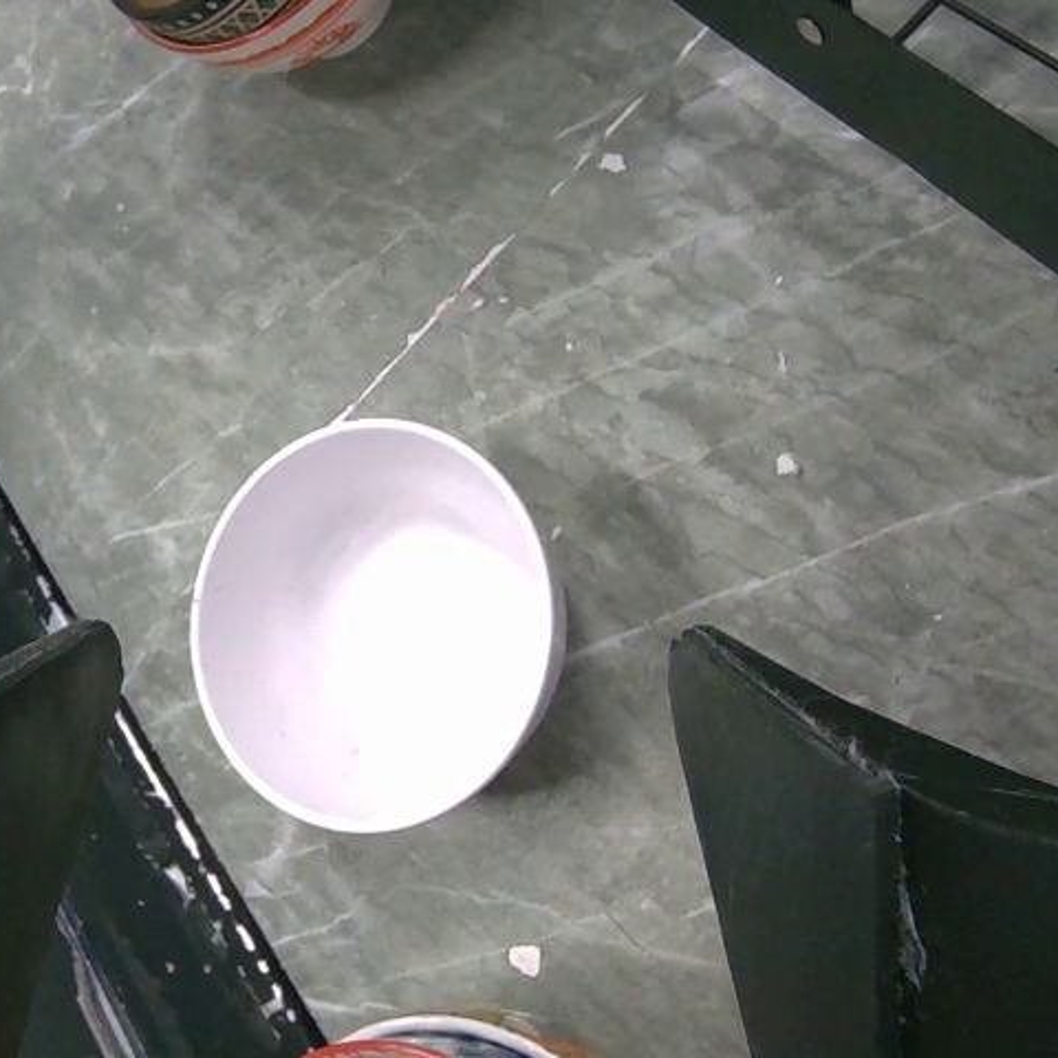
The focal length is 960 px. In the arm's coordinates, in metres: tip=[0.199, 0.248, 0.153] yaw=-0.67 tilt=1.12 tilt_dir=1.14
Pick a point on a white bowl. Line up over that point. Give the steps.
White bowl: at (375, 594)
Where the gripper would land: (635, 674)
Error right in the picture: about -0.081 m
Error up in the picture: about 0.026 m
Picture right, in the arm's axes = (cos(yaw), sin(yaw)) = (cos(-0.67), sin(-0.67)) = (0.784, -0.621)
Picture up, in the arm's axes = (-sin(yaw), cos(yaw)) = (0.621, 0.784)
Move = error right * picture right + error up * picture up = -0.081 * (0.784, -0.621) + 0.026 * (0.621, 0.784) = (-0.047, 0.071) m
New position = tip + move = (0.199, 0.248) + (-0.047, 0.071) = (0.152, 0.319) m
Length of the move = sqrt((-0.047)^2 + 0.071^2) = 0.085 m
Lined up before moving (within 0.02 m)? 0.085 >= 0.02, so no
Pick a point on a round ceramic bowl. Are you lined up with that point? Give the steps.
Round ceramic bowl: at (265, 56)
Where the gripper would land: (635, 674)
Error right in the picture: about -0.097 m
Error up in the picture: about 0.197 m
Picture right, in the arm's axes = (cos(yaw), sin(yaw)) = (cos(-0.67), sin(-0.67)) = (0.784, -0.621)
Picture up, in the arm's axes = (-sin(yaw), cos(yaw)) = (0.621, 0.784)
Move = error right * picture right + error up * picture up = -0.097 * (0.784, -0.621) + 0.197 * (0.621, 0.784) = (0.046, 0.215) m
New position = tip + move = (0.199, 0.248) + (0.046, 0.215) = (0.245, 0.463) m
Length of the move = sqrt(0.046^2 + 0.215^2) = 0.220 m
Lined up (within 0.02 m)? 0.220 >= 0.02, so no
